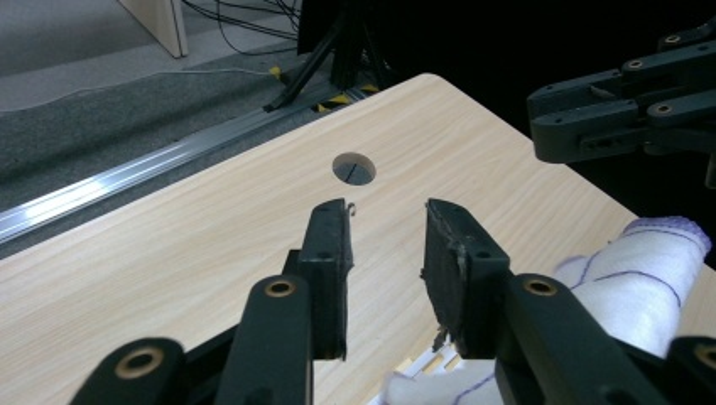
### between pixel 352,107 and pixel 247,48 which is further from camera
pixel 247,48

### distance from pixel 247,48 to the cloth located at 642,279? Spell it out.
one hundred seventy centimetres

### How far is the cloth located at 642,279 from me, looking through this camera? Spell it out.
thirteen centimetres

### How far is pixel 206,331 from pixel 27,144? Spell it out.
one hundred eighteen centimetres

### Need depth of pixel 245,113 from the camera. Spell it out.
one hundred thirty-three centimetres

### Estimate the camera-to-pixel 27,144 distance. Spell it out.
one hundred five centimetres

